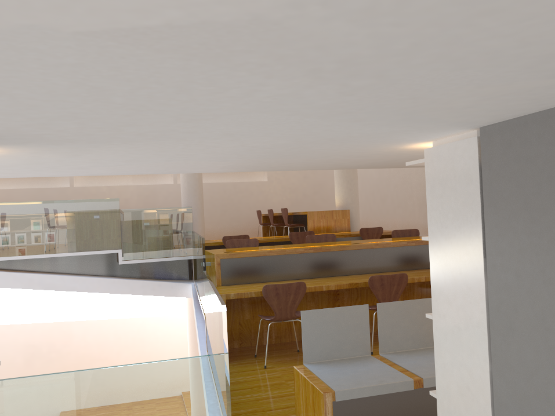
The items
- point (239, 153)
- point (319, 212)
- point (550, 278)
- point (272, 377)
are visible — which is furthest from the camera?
point (319, 212)

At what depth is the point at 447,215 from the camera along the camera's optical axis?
2.02 meters

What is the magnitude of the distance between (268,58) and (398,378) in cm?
240

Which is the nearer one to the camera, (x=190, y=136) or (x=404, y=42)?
(x=404, y=42)

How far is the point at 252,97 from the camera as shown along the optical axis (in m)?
1.17

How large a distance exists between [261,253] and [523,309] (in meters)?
3.59

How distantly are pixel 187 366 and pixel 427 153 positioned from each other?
176cm

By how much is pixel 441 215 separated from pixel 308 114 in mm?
904

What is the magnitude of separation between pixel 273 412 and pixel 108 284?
4925 mm

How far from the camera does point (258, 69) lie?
3.11 ft

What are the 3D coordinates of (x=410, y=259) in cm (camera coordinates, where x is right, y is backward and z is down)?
(144, -556, 56)

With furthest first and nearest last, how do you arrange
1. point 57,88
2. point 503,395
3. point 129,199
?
1. point 129,199
2. point 503,395
3. point 57,88

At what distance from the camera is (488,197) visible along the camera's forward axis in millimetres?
1777

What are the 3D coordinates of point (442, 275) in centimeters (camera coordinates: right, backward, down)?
(66, -207, 27)

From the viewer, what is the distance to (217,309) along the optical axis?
3369 millimetres

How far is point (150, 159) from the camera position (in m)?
2.28

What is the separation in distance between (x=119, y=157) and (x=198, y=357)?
4.36 feet

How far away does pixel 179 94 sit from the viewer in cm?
111

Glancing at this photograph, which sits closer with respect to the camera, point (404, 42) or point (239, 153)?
point (404, 42)

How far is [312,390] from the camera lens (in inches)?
112

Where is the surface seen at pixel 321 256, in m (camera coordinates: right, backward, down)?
(0.45, -5.29, 0.50)

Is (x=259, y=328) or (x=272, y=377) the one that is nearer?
(x=272, y=377)

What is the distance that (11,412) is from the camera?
265cm
